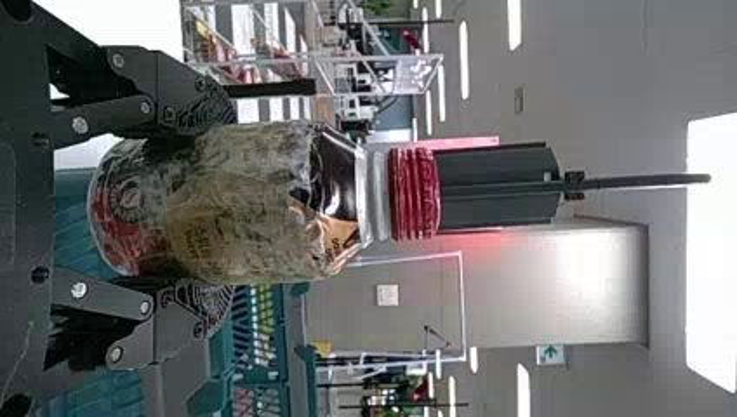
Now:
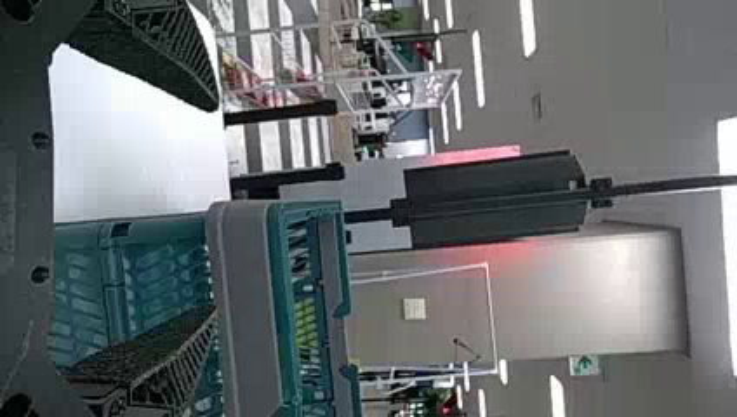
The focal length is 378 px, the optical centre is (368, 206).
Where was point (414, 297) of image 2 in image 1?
[387, 284]
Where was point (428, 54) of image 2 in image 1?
[415, 43]
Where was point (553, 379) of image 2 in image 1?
[520, 367]
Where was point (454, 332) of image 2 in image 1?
[425, 319]
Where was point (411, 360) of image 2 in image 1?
[382, 346]
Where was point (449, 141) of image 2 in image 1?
[432, 132]
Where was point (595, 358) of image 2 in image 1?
[560, 348]
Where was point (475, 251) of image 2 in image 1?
[449, 239]
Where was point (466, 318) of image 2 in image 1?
[438, 306]
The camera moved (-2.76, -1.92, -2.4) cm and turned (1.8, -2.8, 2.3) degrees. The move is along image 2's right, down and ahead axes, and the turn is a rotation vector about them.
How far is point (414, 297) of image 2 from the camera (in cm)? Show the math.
Match in image 1: (387, 284)
Lens distortion: small
With the camera's turn undone = (387, 284) rotated by (-1.8, 2.8, -2.3) degrees = (409, 296)
Disparity in x = 409 − 414 = -5 px, too small to triangulate
Estimated depth ≈ 229.7 cm
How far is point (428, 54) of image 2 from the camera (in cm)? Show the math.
Match in image 1: (415, 43)
Lens distortion: small
With the camera's turn undone = (415, 43) rotated by (-1.8, 2.8, -2.3) degrees = (427, 54)
Disparity in x = 427 − 428 = -1 px, too small to triangulate
Estimated depth ≈ 694.0 cm
